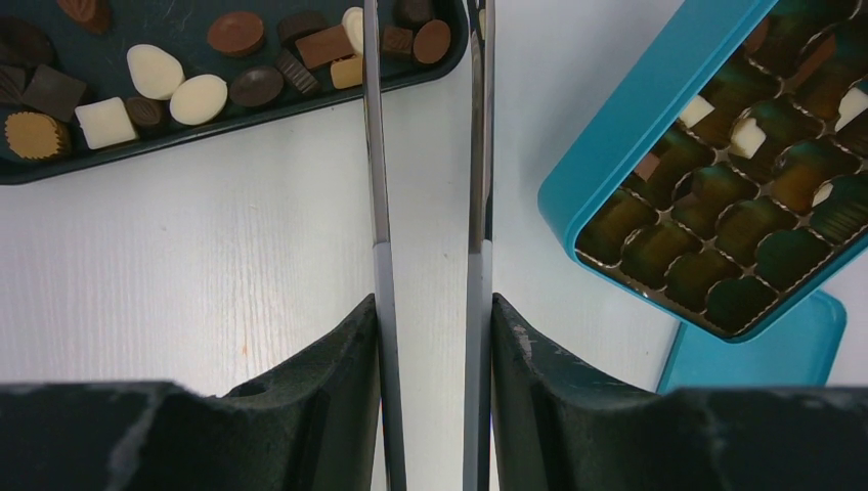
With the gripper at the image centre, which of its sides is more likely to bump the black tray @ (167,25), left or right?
left
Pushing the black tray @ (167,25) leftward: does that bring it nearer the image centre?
no
